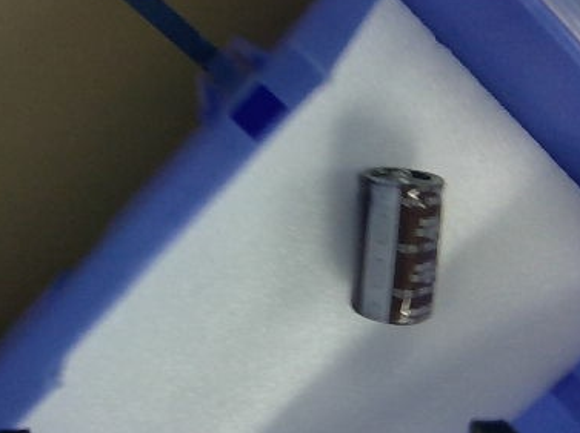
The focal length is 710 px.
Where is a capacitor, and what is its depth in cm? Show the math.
Position in the image: (402, 198)
Edges: (389, 323), (403, 167)
Span in pixels = sqrt((403 - 389)**2 + (323 - 167)**2) = 157 px
Physical span ~ 6.4 cm
Depth = focal length * physical span / span in pixels = 710 * 6.4 / 157 = 28.9 cm
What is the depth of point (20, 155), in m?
0.285
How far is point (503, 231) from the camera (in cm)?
29.8
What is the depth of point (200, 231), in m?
0.294
